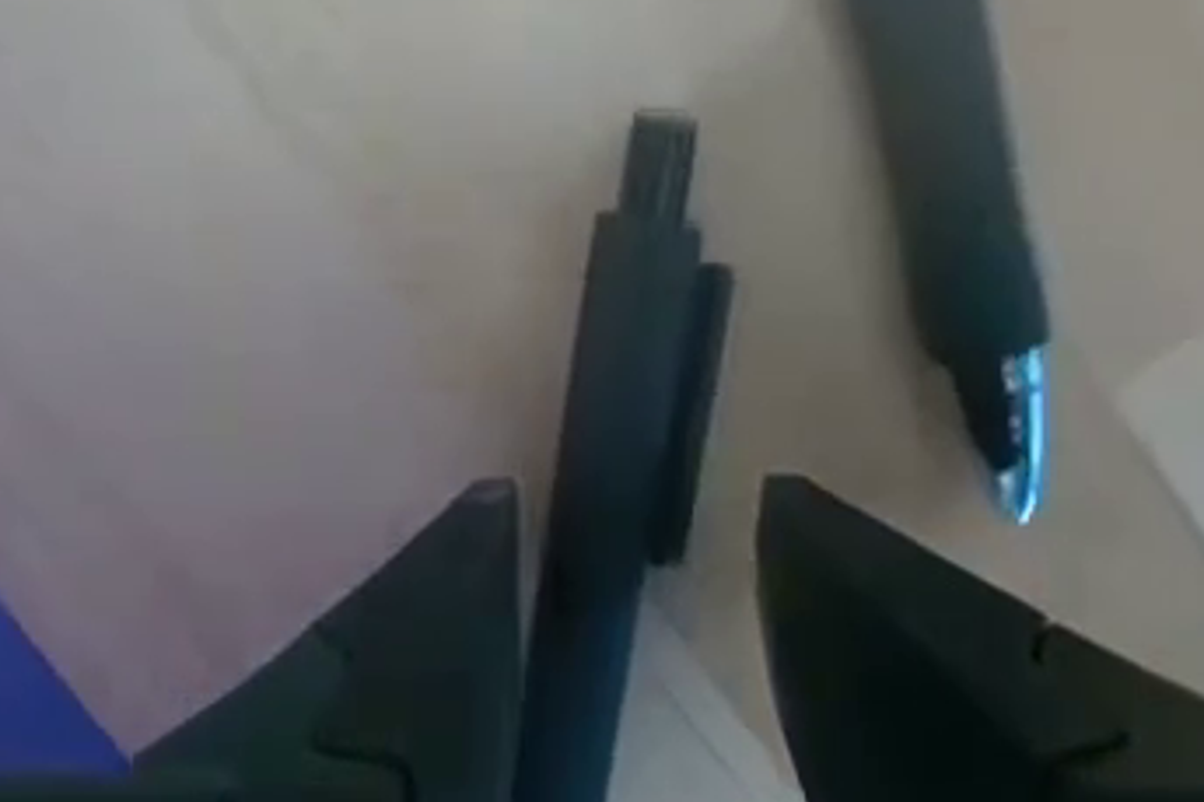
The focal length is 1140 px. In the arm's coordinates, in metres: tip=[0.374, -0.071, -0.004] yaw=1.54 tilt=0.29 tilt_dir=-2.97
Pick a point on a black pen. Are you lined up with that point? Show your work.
Black pen: at (610, 386)
Where the gripper would land: (634, 537)
Gap right in the image ≈ -0.002 m
Gap up in the image ≈ 0.015 m
Image right, in the arm's axes = (cos(yaw), sin(yaw)) = (cos(1.54), sin(1.54)) = (0.031, 1.000)
Image up, in the arm's axes = (-sin(yaw), cos(yaw)) = (-1.000, 0.031)
Move = gap right × image right + gap up × image up = -0.002 × (0.031, 1.000) + 0.015 × (-1.000, 0.031) = (-0.015, -0.002) m
Target = tip + move = (0.374, -0.071) + (-0.015, -0.002) = (0.359, -0.073) m
Length of the move = √((-0.015)² + (-0.002)²) = 0.015 m
Lined up (within 0.02 m)? 0.015 < 0.02, so yes
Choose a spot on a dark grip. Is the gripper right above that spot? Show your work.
Dark grip: at (939, 138)
Where the gripper would land: (634, 537)
Gap right in the image ≈ 0.027 m
Gap up in the image ≈ 0.038 m
Image right, in the arm's axes = (cos(yaw), sin(yaw)) = (cos(1.54), sin(1.54)) = (0.031, 1.000)
Image up, in the arm's axes = (-sin(yaw), cos(yaw)) = (-1.000, 0.031)
Move = gap right × image right + gap up × image up = 0.027 × (0.031, 1.000) + 0.038 × (-1.000, 0.031) = (-0.037, 0.028) m
Target = tip + move = (0.374, -0.071) + (-0.037, 0.028) = (0.337, -0.043) m
Length of the move = √((-0.037)² + 0.028²) = 0.046 m
Lined up (within 0.02 m)? 0.046 ≥ 0.02, so no
